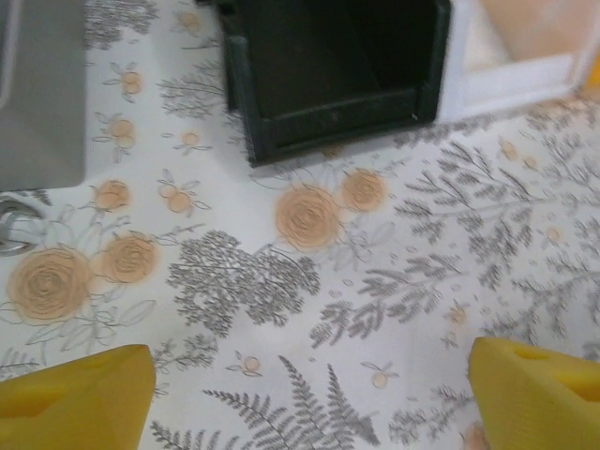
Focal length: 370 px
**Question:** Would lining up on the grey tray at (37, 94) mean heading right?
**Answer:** No.

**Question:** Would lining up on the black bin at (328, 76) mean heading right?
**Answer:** Yes.

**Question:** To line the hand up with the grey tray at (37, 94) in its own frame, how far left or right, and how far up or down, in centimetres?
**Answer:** 12.0cm left, 5.4cm up.

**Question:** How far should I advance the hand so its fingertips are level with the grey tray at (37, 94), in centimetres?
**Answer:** Roughly 9.9cm.

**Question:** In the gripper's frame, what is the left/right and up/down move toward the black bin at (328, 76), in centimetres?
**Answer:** 1.5cm right, 5.5cm up.

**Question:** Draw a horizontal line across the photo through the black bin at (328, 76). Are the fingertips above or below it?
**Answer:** Below.

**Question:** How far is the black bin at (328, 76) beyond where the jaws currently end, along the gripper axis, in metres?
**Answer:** Roughly 0.206m.

